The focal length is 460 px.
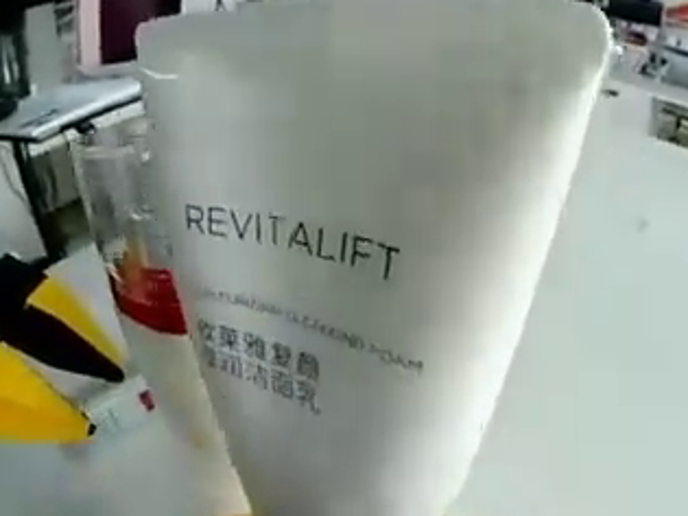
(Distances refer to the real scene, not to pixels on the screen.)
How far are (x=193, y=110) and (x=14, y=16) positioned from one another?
506.9 cm

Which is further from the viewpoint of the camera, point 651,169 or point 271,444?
point 651,169

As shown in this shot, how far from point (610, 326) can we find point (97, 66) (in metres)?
0.86

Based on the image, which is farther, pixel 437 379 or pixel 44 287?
pixel 44 287

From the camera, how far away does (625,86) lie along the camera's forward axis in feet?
6.06

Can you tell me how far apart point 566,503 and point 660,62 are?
4624 mm

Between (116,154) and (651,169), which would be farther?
(651,169)

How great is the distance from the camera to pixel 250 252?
0.195 ft

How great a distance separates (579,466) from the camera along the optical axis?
0.612ft

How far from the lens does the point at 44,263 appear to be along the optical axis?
1.45 meters

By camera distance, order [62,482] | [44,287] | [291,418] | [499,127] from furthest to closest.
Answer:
[62,482] > [44,287] > [291,418] > [499,127]

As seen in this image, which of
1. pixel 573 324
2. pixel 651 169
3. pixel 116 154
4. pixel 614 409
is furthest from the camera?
pixel 651 169

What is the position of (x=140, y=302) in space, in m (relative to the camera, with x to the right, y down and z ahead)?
(-0.051, 0.010, 0.108)

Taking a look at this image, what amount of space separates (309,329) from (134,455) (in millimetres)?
199

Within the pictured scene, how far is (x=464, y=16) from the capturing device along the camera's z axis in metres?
0.04

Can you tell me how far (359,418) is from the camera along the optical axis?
0.210 ft

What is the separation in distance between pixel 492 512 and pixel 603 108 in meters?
2.30

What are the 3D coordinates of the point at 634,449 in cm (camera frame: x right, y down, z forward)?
(15.2, 9.5, 19.1)

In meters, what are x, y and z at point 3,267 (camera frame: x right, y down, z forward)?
(-0.135, -0.001, 0.147)

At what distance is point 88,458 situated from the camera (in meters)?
0.20

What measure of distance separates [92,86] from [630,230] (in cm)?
76.4

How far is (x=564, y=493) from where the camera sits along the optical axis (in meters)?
0.17

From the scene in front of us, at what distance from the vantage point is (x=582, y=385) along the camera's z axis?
23.4 centimetres
